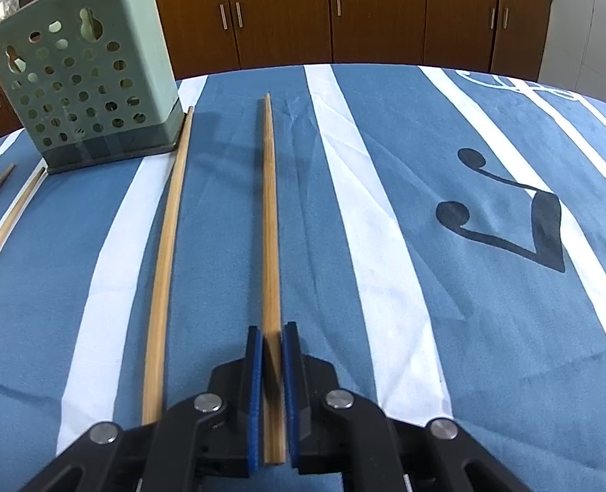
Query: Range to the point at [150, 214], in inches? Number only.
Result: 7.1
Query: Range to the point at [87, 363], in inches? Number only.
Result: 4.8
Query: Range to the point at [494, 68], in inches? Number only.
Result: 50.8
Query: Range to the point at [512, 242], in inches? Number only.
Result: 6.2
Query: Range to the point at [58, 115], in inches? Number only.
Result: 7.4
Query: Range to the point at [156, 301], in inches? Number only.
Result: 5.4
